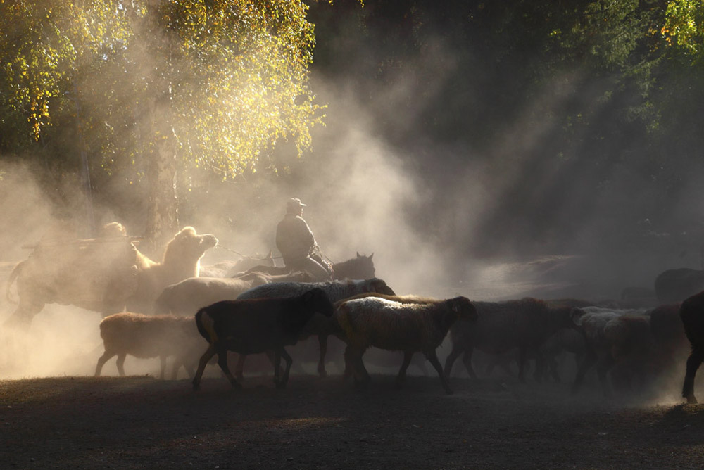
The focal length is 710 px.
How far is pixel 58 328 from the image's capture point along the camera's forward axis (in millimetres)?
17844

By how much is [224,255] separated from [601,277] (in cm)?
1486

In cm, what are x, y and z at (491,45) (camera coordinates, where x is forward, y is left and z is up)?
(3553, -696, 946)

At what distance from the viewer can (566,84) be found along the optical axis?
37594 millimetres

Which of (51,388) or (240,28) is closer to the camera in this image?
(51,388)

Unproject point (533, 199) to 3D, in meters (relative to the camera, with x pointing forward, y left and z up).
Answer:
(40.41, -10.31, 2.01)

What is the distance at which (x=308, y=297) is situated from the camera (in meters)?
10.0

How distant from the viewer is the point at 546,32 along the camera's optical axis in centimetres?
3538

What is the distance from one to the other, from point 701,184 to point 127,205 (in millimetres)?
31050

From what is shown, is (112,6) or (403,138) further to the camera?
(403,138)

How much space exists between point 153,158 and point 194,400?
35.8ft

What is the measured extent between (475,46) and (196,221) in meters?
16.4

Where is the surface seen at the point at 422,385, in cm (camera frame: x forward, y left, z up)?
(1030, -101, -218)

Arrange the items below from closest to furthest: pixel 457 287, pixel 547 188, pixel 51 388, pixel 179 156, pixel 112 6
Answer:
pixel 51 388, pixel 112 6, pixel 179 156, pixel 457 287, pixel 547 188

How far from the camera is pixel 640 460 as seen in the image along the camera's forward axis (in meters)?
6.28

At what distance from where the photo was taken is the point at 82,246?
585 inches

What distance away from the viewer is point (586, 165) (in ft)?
139

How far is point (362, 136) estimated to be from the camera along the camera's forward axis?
3394 cm

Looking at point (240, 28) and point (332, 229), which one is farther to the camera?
point (332, 229)

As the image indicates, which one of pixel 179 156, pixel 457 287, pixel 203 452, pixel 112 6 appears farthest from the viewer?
pixel 457 287

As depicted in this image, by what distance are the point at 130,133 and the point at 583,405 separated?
1331cm

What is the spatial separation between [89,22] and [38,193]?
20.6 meters

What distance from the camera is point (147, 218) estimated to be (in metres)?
18.8
